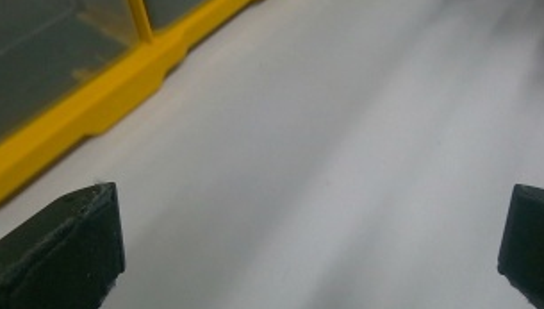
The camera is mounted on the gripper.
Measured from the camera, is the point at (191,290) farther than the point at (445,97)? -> No.
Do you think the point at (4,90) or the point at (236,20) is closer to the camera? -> The point at (4,90).
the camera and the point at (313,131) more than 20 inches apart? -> No.
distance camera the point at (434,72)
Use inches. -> 10.6 inches.
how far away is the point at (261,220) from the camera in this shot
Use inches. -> 7.8 inches.
